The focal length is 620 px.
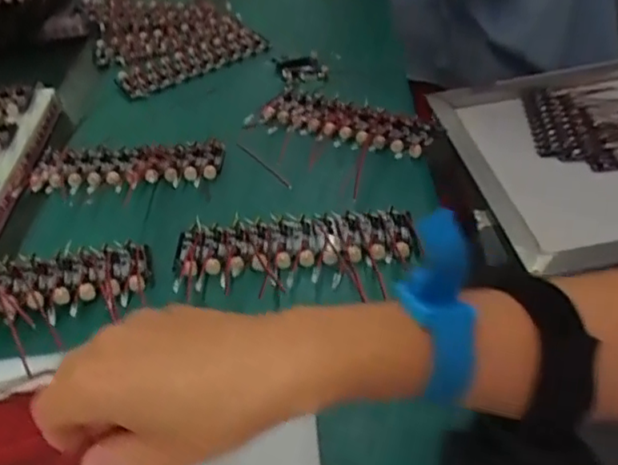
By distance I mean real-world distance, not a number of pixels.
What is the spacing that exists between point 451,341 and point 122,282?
249mm

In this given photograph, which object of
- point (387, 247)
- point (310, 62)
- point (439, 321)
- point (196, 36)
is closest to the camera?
point (439, 321)

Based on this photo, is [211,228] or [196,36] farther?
[196,36]

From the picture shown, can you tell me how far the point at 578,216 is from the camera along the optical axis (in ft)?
2.302

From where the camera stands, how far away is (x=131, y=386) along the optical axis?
0.744 ft

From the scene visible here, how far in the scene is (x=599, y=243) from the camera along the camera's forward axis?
2.417 ft

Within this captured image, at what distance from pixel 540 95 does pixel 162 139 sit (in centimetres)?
66.8

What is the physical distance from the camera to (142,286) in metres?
0.413

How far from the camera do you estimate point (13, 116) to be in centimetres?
56.6

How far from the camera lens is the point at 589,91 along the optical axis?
3.351ft

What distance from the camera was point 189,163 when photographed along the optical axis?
51.3 centimetres

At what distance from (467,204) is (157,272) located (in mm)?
516

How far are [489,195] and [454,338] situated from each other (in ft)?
2.026

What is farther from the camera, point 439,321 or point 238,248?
point 238,248

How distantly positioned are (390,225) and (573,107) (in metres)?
0.671

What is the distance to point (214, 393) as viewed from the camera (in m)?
0.225

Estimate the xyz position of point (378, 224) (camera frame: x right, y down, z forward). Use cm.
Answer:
(4.8, -0.5, 43.4)

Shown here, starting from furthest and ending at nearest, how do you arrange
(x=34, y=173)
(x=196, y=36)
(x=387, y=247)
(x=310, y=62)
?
(x=196, y=36) → (x=310, y=62) → (x=34, y=173) → (x=387, y=247)

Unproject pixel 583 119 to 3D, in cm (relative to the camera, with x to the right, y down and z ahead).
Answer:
(41.0, -16.8, 93.5)

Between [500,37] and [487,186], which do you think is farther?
[500,37]

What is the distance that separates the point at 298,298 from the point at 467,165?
1.774ft

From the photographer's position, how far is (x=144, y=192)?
486 millimetres

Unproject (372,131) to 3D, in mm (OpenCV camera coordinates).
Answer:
(53, -85, 524)
